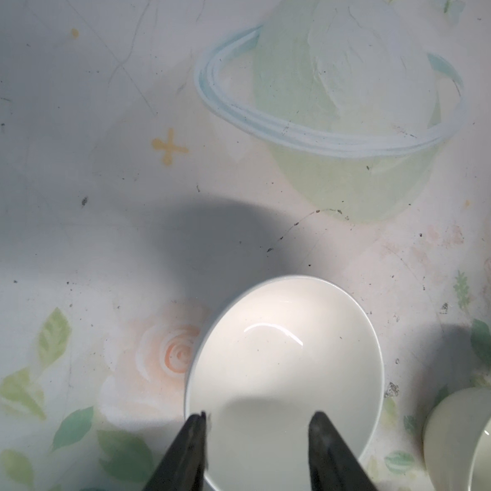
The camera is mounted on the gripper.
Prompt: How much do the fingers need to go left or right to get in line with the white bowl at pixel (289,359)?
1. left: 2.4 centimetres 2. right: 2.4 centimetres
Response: 2

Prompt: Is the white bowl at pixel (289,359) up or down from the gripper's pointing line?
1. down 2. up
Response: 1

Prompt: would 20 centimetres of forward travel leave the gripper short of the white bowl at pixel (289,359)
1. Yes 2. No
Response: 2

